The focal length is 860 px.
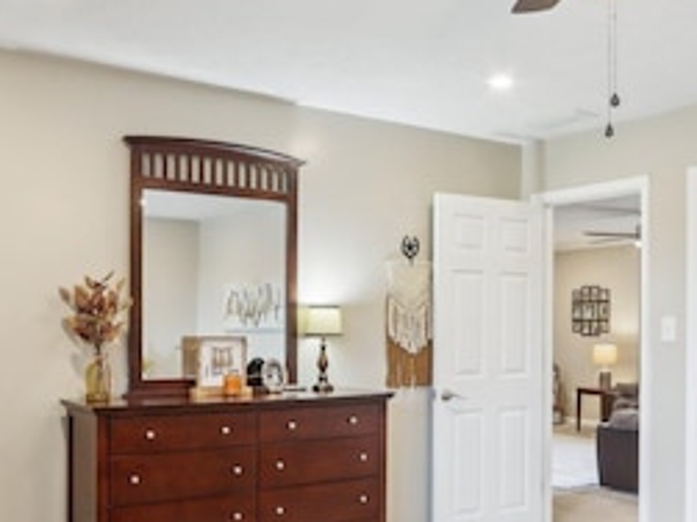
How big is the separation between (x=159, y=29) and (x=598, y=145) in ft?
8.41

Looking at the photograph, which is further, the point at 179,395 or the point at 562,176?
the point at 562,176

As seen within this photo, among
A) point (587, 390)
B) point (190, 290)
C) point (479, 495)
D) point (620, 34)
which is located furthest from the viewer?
point (587, 390)

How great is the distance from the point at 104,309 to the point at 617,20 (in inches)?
92.9

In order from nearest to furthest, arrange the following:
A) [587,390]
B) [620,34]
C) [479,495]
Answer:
1. [620,34]
2. [479,495]
3. [587,390]

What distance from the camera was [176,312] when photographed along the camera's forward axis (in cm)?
399

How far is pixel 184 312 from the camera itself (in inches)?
158

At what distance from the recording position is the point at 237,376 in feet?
12.7

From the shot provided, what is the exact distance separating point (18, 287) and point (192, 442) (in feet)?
3.18

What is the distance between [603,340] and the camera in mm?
10536

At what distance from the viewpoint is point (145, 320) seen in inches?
154

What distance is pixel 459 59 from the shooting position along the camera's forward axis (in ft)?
12.0

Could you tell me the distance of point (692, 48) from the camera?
343 cm

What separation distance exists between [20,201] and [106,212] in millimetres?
349

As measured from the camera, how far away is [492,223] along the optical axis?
4.96 meters

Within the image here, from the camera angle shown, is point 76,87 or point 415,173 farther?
point 415,173

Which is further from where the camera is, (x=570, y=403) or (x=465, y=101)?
(x=570, y=403)

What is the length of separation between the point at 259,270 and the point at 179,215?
48cm

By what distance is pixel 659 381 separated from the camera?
170 inches

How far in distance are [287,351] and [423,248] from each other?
1021 mm

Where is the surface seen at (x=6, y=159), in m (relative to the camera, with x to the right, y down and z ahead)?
(-1.39, -0.40, 3.70)

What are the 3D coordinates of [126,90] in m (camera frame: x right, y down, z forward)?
(-0.97, -0.74, 3.97)

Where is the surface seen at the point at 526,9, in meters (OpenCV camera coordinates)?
(0.51, -0.70, 2.47)
